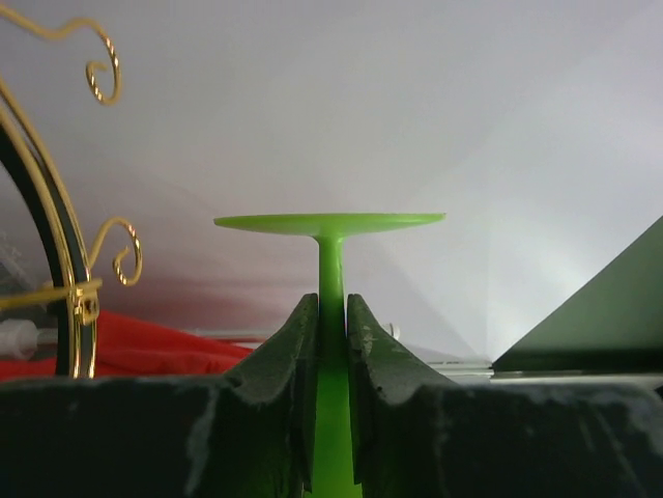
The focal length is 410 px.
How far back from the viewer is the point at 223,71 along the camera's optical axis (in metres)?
0.371

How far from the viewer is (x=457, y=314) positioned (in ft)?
2.627

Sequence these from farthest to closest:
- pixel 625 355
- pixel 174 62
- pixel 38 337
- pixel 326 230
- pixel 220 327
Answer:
pixel 625 355 > pixel 220 327 > pixel 38 337 > pixel 174 62 > pixel 326 230

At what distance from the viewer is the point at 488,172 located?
49.6 centimetres

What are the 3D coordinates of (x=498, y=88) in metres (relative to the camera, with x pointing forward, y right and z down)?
(0.409, 0.164, -0.162)

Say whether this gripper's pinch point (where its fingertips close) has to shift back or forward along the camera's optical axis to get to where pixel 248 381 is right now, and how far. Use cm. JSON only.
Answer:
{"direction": "back", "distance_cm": 7.5}

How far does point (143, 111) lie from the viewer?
394 mm

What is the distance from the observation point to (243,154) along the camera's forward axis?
0.443m

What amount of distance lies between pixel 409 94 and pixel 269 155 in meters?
0.162

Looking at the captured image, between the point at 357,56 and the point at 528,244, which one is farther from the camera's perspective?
the point at 528,244

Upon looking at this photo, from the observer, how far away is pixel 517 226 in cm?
58.8

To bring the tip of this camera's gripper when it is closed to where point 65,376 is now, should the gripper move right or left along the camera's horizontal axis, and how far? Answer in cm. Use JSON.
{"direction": "left", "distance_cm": 11.6}

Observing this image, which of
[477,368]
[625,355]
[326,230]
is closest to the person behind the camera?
[326,230]

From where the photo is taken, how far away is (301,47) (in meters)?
0.362

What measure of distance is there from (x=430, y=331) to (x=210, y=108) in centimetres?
63.8

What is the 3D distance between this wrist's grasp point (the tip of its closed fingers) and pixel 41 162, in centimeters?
13.6

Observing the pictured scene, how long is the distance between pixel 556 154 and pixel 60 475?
0.550 meters

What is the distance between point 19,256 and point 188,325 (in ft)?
0.907

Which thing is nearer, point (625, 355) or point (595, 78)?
point (595, 78)

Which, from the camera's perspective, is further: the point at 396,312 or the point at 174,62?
the point at 396,312

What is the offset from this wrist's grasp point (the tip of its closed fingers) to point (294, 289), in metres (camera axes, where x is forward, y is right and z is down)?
(0.518, -0.069, 0.049)

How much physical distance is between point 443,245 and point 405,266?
0.070 meters

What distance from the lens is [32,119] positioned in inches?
15.33

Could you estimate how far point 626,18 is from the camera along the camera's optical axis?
14.44 inches

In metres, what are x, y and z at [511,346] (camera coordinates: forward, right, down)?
(0.965, 0.416, 0.234)

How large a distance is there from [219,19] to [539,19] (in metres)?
0.284

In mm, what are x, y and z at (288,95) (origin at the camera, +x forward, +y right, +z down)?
(396, -49, -149)
